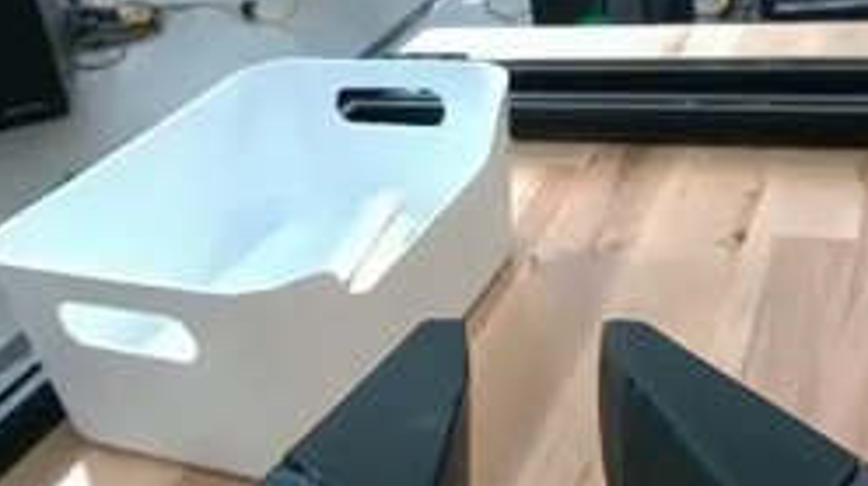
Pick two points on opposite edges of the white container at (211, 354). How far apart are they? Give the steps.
Real span ≈ 20.8 cm
Edges: (59, 396), (502, 108)
Span in pixels = √((502 − 59)² + (396 − 108)²) = 528 px
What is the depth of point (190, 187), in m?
0.500
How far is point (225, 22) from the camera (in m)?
3.976
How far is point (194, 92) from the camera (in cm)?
341.7
